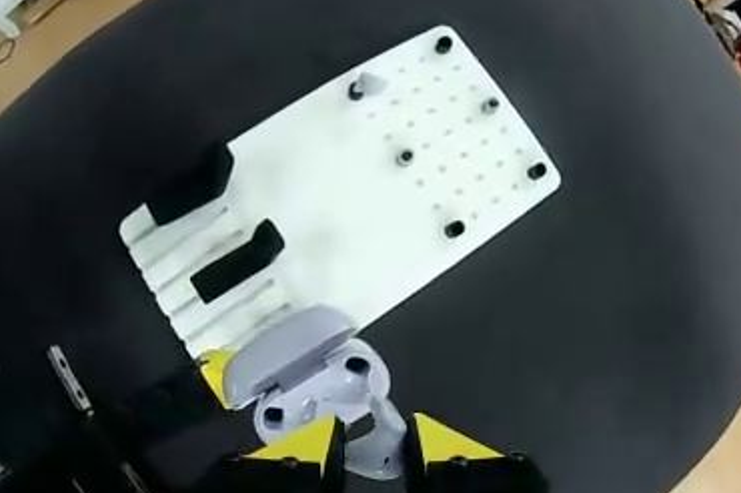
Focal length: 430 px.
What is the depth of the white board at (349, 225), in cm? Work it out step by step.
Actual size ~ 15.8 cm
Edges: (274, 115), (401, 301)
Size in the image = sqrt((401 - 274)**2 + (301 - 115)**2) = 225 px
Distance from the camera = focal length * actual size / size in the image = 430 * 15.8 / 225 = 30.2 cm
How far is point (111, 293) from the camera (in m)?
0.27
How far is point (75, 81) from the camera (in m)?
0.27
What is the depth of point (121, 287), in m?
0.27
